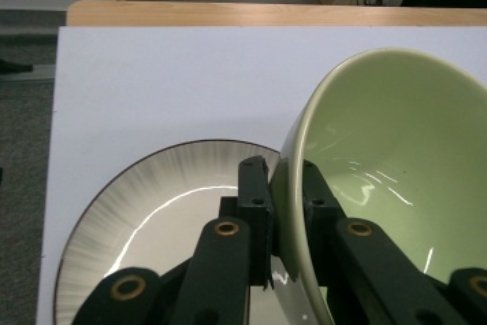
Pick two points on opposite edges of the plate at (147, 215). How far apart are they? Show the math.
Actual size ≈ 14.9 cm
Opposite edges: (58, 275), (263, 147)
Size in the image = √((263 - 58)² + (275 - 147)²) = 242 px
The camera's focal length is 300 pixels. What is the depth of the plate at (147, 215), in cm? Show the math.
Distance from the camera = focal length · actual size / size in the image = 300 · 14.9 / 242 = 18.5 cm
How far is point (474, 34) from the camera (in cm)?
46.9
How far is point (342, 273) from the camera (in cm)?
6.6
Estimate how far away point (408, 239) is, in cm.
13.6
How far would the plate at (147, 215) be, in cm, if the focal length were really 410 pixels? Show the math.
Distance from the camera = focal length · actual size / size in the image = 410 · 14.9 / 242 = 25.2 cm
